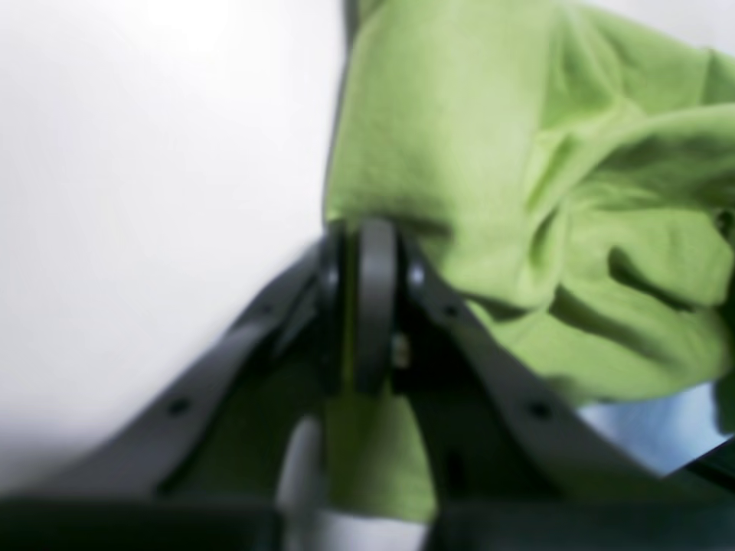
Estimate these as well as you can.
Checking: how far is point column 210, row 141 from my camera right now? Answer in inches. 3.7
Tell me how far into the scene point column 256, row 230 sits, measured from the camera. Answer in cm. 10.3
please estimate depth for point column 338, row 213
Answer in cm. 10.9
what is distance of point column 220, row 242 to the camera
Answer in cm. 9.9
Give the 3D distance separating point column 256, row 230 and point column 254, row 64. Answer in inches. 1.5
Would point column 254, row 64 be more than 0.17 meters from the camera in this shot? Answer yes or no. No.
